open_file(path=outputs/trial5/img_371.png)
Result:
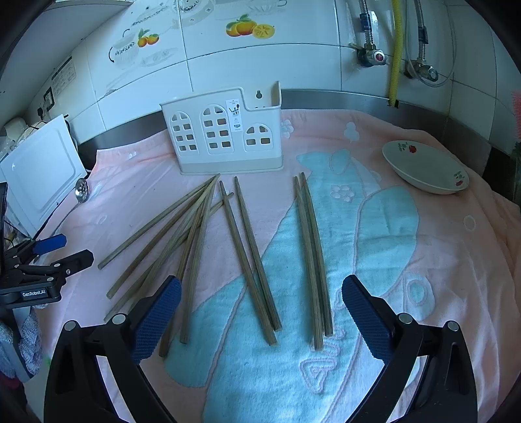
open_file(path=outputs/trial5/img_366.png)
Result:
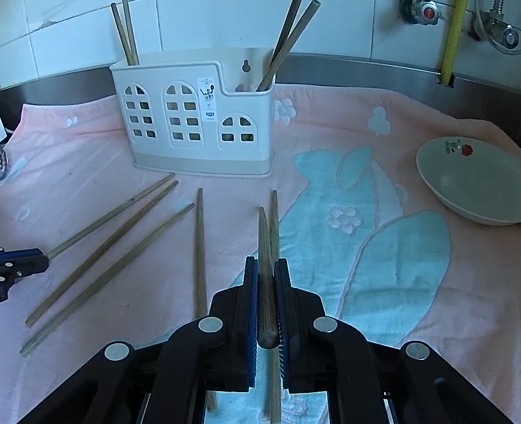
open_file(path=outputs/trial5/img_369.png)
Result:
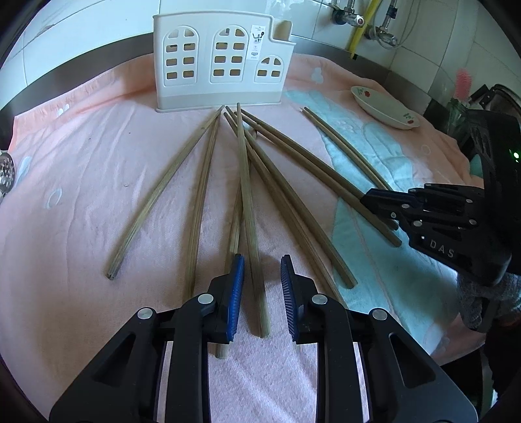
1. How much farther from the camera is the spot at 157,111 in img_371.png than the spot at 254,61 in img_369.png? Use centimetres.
19.1 cm
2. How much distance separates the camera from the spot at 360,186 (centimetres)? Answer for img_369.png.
19.6 cm
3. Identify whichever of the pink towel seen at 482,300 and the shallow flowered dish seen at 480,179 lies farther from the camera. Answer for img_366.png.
The shallow flowered dish
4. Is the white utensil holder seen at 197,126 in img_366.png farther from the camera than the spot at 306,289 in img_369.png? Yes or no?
Yes
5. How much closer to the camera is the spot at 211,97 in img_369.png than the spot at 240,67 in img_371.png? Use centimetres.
9.5 cm
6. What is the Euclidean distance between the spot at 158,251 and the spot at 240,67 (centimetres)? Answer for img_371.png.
38.7 cm
